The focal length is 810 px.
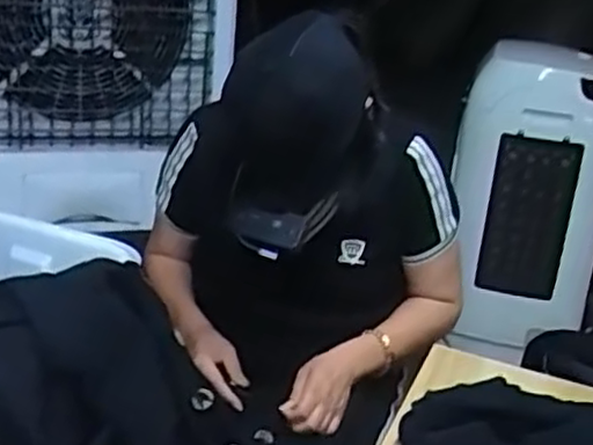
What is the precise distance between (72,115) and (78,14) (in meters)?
0.227

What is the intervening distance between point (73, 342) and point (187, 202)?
41.1 centimetres

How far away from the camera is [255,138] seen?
1.110m

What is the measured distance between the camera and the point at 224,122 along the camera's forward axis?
1143 millimetres

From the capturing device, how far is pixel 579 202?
1.748m

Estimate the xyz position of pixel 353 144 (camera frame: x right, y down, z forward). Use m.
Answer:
(0.069, -0.094, 0.979)

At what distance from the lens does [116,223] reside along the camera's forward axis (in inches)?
76.59

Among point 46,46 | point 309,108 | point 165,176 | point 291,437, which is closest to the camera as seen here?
point 309,108

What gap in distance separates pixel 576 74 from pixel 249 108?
2.869ft

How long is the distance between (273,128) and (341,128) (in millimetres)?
129

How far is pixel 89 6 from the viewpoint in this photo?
72.72 inches

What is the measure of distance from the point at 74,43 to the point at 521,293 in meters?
1.162

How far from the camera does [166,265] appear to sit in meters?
1.292

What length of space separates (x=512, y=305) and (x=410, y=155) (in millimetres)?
883

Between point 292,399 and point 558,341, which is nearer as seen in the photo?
point 292,399

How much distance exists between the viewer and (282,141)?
3.572 ft

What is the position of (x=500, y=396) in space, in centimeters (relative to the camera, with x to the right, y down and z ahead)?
(23.2, 19.8, 92.3)

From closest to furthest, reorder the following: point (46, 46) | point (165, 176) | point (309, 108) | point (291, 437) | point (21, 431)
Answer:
point (21, 431), point (309, 108), point (291, 437), point (165, 176), point (46, 46)

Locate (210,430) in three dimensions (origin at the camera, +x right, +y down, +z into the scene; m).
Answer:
(-0.108, 0.261, 1.015)

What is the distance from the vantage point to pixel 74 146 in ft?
6.214

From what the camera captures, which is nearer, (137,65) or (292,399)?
(292,399)

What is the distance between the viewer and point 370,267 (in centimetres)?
114.8

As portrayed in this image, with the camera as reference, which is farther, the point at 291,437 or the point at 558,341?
the point at 558,341
